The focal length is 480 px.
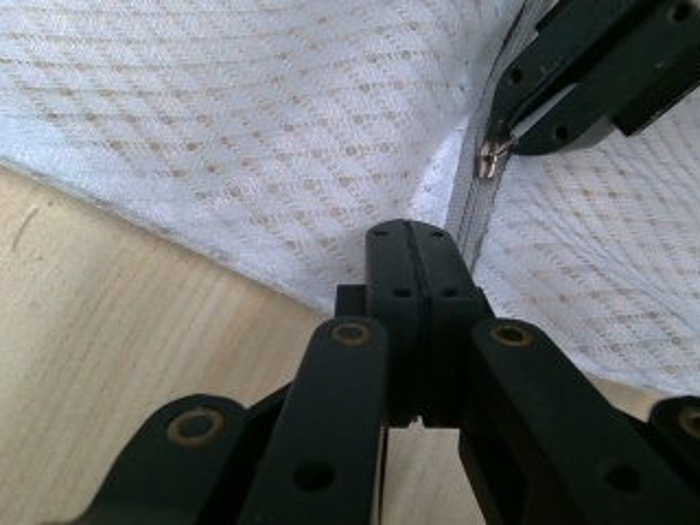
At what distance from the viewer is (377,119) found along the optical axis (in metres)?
0.11

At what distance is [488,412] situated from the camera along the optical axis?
6.2 centimetres

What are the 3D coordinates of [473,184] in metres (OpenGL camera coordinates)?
(0.031, 0.019, -0.116)

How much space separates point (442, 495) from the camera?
4.46 inches

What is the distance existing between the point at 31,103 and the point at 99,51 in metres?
0.02

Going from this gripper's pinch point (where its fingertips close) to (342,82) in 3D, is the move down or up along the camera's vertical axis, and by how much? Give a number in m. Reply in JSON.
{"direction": "up", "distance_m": 0.044}

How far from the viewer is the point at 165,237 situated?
0.343ft

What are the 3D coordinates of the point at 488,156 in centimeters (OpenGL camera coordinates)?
(3.4, 2.6, -11.5)

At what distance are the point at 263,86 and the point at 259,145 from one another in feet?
0.05

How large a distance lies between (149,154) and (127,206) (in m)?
0.01

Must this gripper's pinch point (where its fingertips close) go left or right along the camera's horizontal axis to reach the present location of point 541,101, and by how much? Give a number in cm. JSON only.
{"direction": "right", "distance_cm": 2.7}

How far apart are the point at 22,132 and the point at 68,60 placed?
1.8cm

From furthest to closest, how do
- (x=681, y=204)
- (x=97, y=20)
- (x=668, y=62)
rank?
(x=681, y=204) > (x=97, y=20) > (x=668, y=62)

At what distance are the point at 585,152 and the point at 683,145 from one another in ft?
0.11

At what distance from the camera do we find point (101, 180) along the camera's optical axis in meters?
0.10

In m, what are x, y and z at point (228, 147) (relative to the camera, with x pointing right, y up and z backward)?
(-0.027, 0.026, -0.107)

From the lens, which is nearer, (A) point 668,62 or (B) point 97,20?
(A) point 668,62

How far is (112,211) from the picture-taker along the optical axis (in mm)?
103

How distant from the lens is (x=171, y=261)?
10.6cm

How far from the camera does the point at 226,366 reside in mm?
107

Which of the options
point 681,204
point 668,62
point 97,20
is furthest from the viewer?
point 681,204

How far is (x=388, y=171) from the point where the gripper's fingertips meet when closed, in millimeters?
24

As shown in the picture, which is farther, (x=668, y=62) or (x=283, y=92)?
(x=283, y=92)

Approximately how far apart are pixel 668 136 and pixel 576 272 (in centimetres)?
5.3

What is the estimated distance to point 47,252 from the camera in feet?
0.34

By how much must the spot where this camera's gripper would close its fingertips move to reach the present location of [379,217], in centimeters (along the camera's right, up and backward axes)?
(-0.8, 1.3, -0.1)

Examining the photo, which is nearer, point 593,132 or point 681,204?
point 593,132
